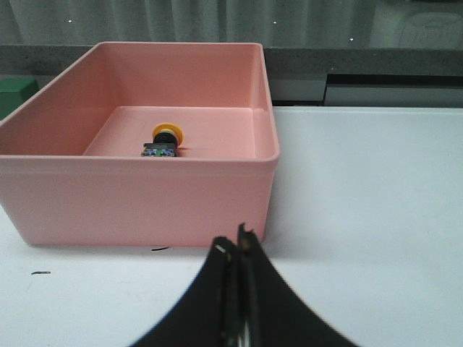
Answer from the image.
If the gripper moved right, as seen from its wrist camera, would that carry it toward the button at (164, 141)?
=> no
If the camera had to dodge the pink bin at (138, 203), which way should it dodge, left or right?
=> right
